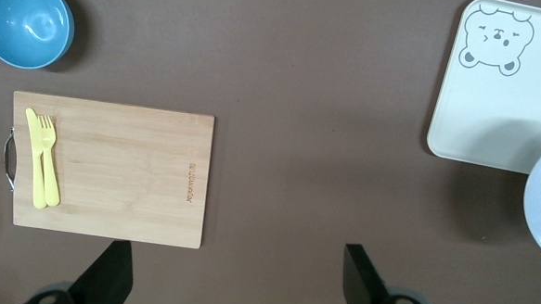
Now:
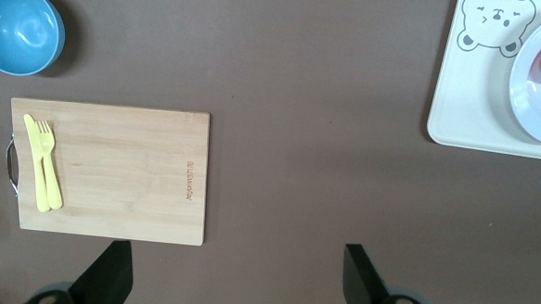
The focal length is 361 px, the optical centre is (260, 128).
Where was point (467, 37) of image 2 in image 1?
[468, 54]
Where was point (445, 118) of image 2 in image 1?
[445, 131]
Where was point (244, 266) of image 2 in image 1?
[240, 271]
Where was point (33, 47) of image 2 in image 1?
[41, 41]
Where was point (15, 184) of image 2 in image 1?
[11, 179]
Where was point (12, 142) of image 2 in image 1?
[12, 136]
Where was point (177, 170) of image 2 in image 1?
[179, 171]
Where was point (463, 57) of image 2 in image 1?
[464, 74]
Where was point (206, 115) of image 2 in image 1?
[211, 117]
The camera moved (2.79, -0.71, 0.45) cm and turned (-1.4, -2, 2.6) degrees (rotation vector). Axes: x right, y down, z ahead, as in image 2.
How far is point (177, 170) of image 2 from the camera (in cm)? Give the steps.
In image 1: (179, 171)
Lens distortion: small
With the camera's turn undone = (179, 171) rotated by (1.4, 2, -2.6) degrees = (194, 165)
Disparity in x = 194 - 177 = 17 px
Pixels from centre = 194 - 260 = -66 px
Depth = (focal length * move right - pixels from centre * move ahead) / disparity = (361 * 2.79 - (-66) * 0.45) / 17 = (1007.19 - (-29.7)) / 17 = 1036.89 / 17 = 61.0 cm
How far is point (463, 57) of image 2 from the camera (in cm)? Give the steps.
In image 1: (464, 74)
Lens distortion: small
With the camera's turn undone = (464, 74) rotated by (1.4, 2, -2.6) degrees = (479, 54)
Disparity in x = 479 - 463 = 16 px
Pixels from centre = 479 - 260 = 219 px
Depth = (focal length * move right - pixels from centre * move ahead) / disparity = (361 * 2.79 - 219 * 0.45) / 16 = (1007.19 - 98.55) / 16 = 908.64 / 16 = 56.8 cm
